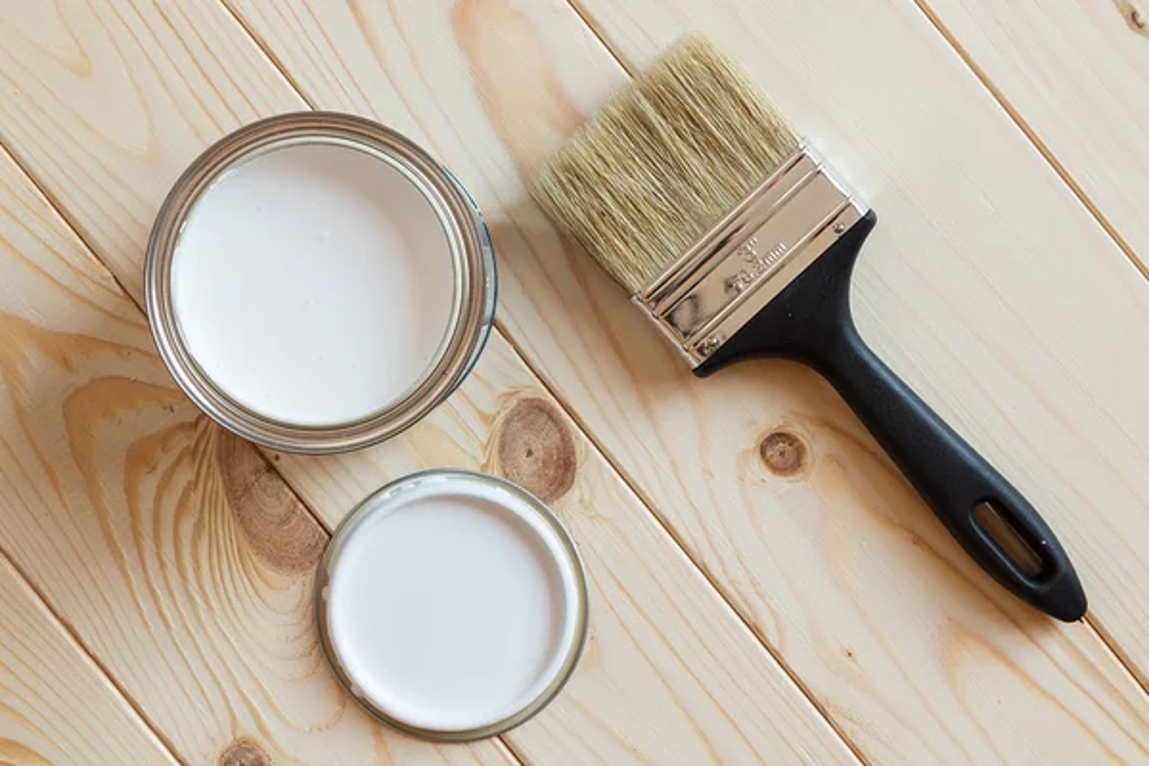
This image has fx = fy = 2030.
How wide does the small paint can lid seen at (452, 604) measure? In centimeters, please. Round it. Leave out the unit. 9
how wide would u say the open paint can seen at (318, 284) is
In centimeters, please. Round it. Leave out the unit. 11
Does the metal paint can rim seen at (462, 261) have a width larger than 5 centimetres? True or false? True
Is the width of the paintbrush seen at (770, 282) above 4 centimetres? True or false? True
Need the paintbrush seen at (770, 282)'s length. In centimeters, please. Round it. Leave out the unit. 22
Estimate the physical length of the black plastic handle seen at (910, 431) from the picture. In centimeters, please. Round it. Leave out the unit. 14
